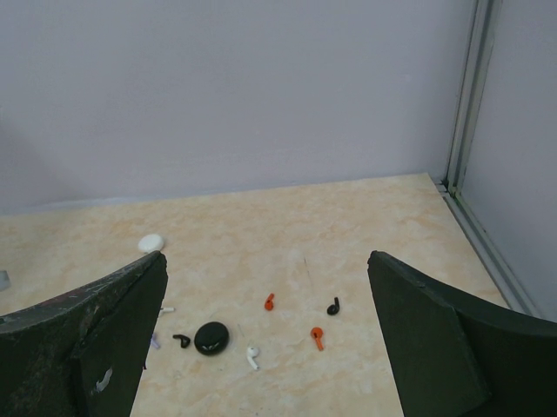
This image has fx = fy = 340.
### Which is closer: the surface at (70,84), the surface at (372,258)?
surface at (372,258)

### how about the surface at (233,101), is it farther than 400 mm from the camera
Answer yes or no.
yes

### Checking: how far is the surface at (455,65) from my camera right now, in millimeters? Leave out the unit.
619

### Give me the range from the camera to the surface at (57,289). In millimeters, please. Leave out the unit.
615

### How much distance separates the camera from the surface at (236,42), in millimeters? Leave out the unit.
612

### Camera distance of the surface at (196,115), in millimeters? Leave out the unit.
699

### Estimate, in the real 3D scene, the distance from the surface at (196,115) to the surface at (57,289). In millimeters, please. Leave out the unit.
423

